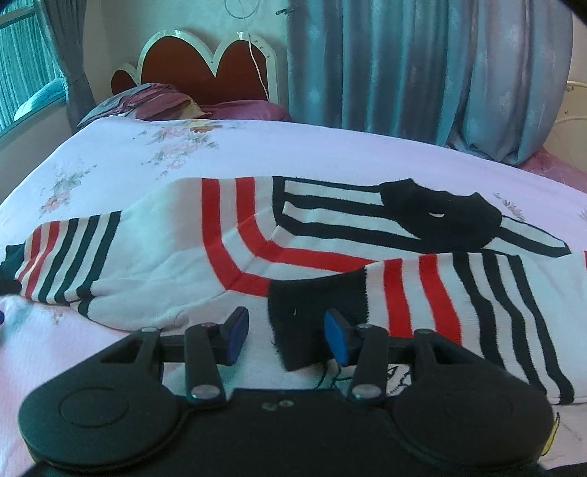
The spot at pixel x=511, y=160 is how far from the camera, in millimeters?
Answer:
Approximately 965 mm.
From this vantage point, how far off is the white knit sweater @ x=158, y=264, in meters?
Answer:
About 0.236 m from the camera.
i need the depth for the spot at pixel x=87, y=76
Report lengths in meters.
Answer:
Somewhere near 1.333 m.
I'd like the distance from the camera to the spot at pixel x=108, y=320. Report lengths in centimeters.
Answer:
Roughly 19.4 cm from the viewpoint.
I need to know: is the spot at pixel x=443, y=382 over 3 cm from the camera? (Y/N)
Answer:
Y.
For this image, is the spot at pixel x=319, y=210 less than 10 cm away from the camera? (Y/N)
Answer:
N.
